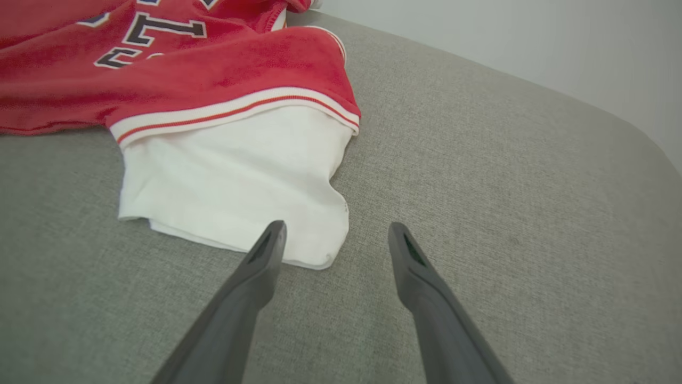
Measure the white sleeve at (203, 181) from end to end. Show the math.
Actual size ~ 12.0 cm
Opposite edges: (124, 177), (334, 189)
Apparent size = sqrt((334 - 124)**2 + (189 - 177)**2) = 210 px
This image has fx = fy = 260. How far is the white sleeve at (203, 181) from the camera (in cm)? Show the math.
Depth = focal length * actual size / apparent size = 260 * 12.0 / 210 = 14.9 cm
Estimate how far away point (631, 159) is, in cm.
25.4
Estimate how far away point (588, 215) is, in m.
0.193
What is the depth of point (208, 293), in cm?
13.5
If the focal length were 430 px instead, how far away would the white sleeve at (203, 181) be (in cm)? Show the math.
Depth = focal length * actual size / apparent size = 430 * 12.0 / 210 = 24.6 cm
